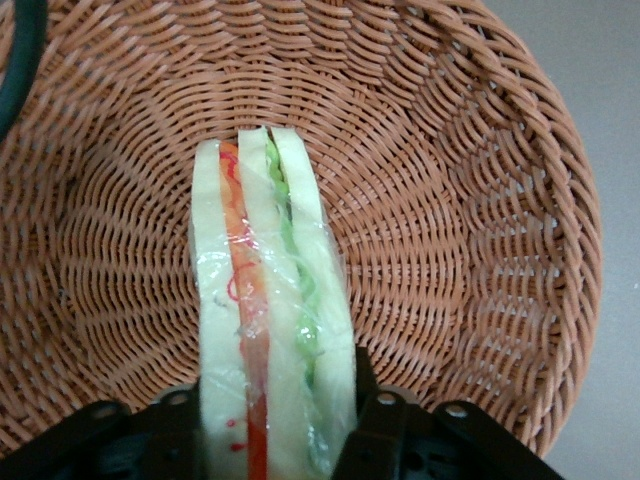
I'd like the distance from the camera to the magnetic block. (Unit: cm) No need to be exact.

no magnetic block in view

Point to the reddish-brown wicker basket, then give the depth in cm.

(480, 221), 19 centimeters

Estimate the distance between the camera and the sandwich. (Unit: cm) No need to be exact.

12 centimeters

